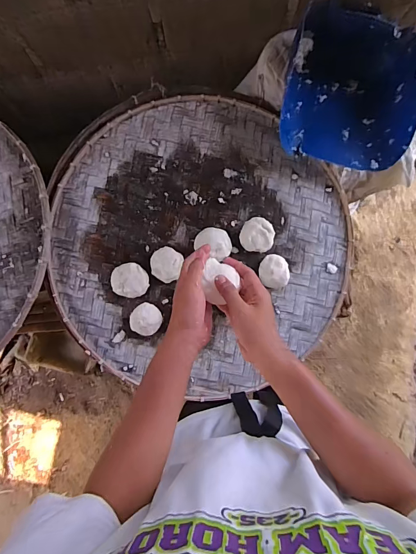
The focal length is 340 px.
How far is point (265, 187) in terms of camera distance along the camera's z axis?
807 mm

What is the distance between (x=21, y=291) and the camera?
784 millimetres

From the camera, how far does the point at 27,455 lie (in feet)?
4.297

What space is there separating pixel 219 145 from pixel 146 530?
76.1 centimetres

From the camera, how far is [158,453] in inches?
16.81

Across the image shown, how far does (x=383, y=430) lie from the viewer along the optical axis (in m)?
1.307

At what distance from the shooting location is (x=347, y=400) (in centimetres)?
133.1

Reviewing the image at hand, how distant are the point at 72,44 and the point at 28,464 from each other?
4.708 feet

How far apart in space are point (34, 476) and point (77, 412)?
27.3 cm

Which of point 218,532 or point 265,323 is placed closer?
point 218,532

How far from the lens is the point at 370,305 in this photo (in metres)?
1.369

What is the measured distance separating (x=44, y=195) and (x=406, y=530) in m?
0.846

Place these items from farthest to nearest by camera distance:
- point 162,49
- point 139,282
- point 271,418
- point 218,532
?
point 162,49 > point 139,282 > point 271,418 > point 218,532

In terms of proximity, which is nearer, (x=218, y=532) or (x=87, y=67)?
(x=218, y=532)

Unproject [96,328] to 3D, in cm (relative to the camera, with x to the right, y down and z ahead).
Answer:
(-26.0, 12.1, 78.7)

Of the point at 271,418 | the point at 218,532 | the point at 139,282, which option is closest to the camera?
the point at 218,532

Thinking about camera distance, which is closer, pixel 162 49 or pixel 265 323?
pixel 265 323

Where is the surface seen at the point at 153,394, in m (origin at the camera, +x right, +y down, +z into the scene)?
(-0.071, 0.152, 0.437)

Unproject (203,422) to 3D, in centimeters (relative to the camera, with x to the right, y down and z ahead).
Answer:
(-0.9, 27.2, 62.5)

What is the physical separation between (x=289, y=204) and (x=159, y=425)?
582 mm

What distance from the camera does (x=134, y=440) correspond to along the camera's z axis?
419mm

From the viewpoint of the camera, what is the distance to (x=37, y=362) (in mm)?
1356

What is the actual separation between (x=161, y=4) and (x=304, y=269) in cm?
67.8
